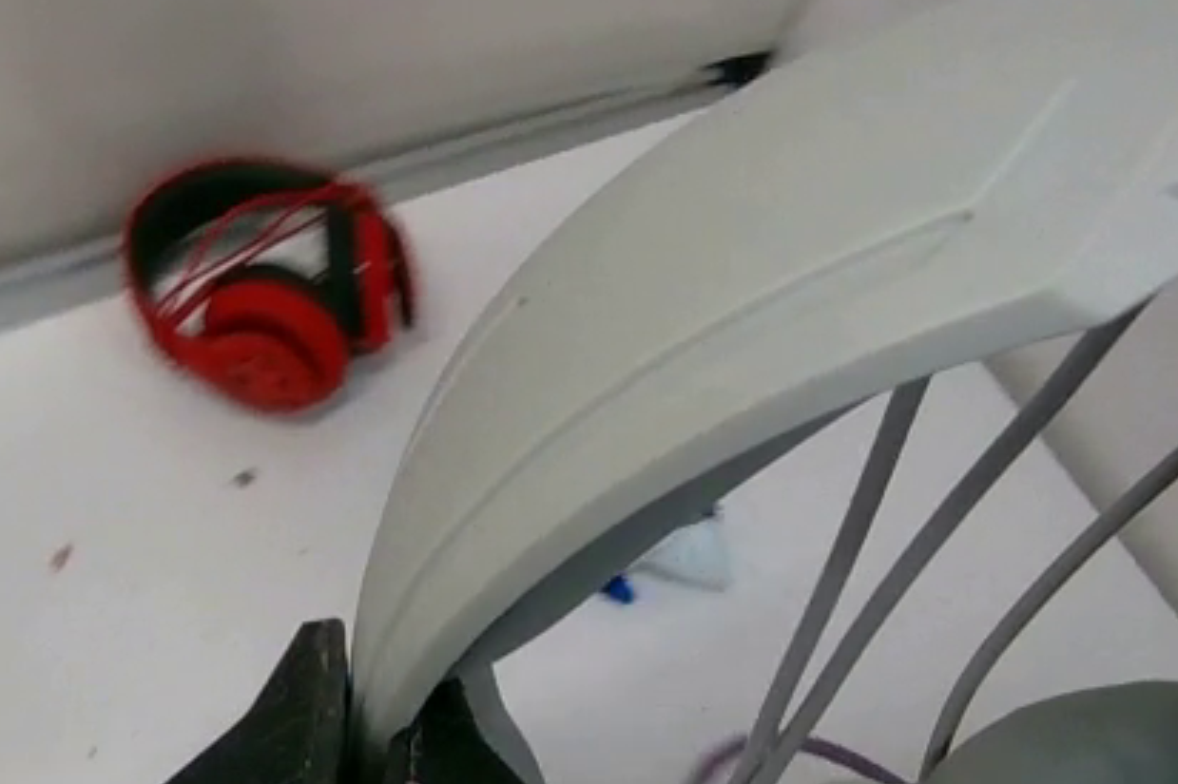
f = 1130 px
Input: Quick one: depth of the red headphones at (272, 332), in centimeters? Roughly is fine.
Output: It's about 61 centimeters away.
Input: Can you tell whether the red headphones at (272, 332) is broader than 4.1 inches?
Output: Yes.
